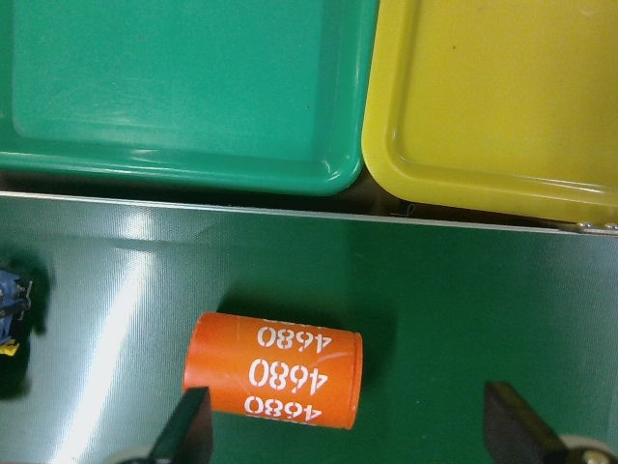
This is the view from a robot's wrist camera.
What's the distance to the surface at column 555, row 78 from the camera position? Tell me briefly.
28.5 cm, roughly.
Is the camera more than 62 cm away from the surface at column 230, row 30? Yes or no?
No
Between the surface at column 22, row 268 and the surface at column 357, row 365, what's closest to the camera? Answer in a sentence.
I'd say the surface at column 357, row 365.
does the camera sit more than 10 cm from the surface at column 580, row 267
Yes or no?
Yes
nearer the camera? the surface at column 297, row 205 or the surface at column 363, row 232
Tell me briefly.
Should be the surface at column 363, row 232.
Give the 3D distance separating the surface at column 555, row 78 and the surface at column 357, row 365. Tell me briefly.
Somewhere around 22.3 cm.
